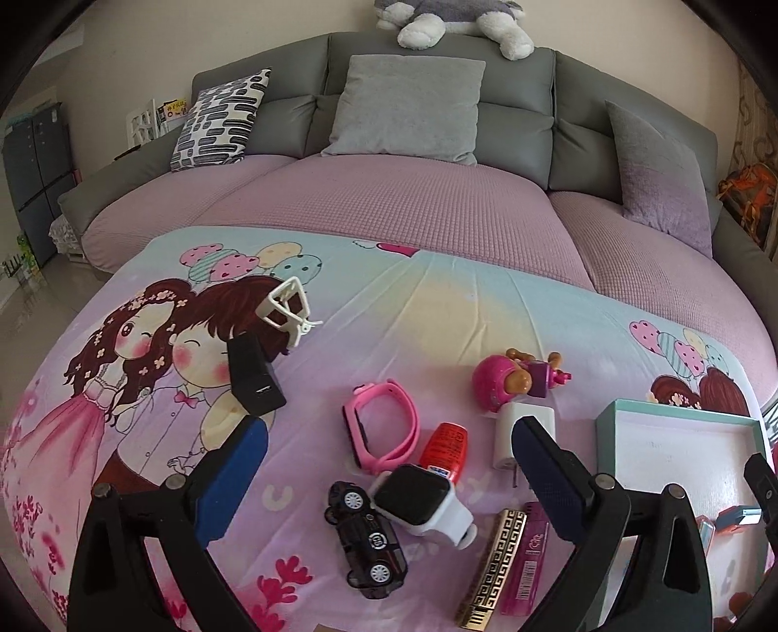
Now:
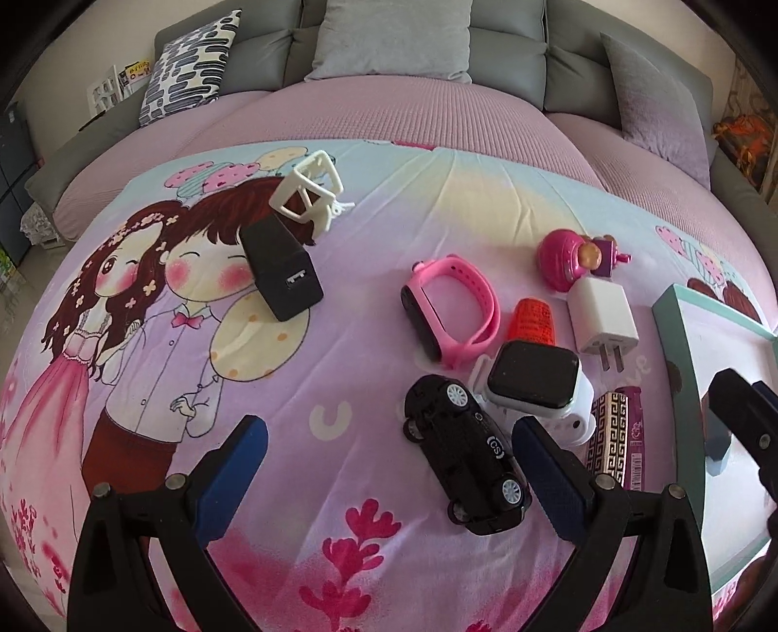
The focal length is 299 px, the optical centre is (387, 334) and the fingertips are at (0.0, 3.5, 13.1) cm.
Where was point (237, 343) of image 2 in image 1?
[220, 427]
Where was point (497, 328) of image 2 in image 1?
[412, 448]
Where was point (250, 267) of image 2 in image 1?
[230, 374]
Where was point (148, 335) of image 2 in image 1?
[155, 403]
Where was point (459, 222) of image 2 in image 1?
[411, 342]
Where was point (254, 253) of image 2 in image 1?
[232, 366]
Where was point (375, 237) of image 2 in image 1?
[336, 353]
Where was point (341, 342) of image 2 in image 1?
[293, 442]
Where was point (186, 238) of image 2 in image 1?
[191, 326]
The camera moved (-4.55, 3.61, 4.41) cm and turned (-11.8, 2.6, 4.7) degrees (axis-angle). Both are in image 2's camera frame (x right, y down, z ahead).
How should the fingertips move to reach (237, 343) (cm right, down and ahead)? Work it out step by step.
In image 1: (220, 427)
Lens distortion: too large to triangulate
Depth by eye ≈ 15.9 cm
Right of the camera ≈ -8.8 cm
Down from the camera ≈ 0.5 cm
From the fingertips = (right, down, depth) − fingertips = (-8.8, 0.5, 15.9) − (0.0, 3.5, 13.1) = (-8.8, -3.0, 2.8) cm
Would the fingertips close on that exact spot? no
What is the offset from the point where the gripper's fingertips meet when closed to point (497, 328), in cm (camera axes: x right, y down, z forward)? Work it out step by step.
In image 1: (412, 448)
Lens distortion: small
Corrected for the turn = (412, 448) rotated by (11.8, -2.6, -4.7) degrees = (404, 380)
Shift in x = 404 − 497 = -93 px
Pixels from centre = 404 − 387 = 17 px
Depth = (focal length × move right − pixels from centre × move ahead) ÷ shift = (299 × (-4.55) − 17 × 4.41) ÷ (-93) = (-1360.45 − 74.97) ÷ (-93) = -1435.42 ÷ (-93) = 15.4 cm
Right of the camera ≈ 6.0 cm
Down from the camera ≈ -0.3 cm
From the fingertips = (right, down, depth) − fingertips = (6.0, -0.3, 15.4) − (0.0, 3.5, 13.1) = (6.0, -3.8, 2.3) cm
Would the fingertips close on that exact spot? no
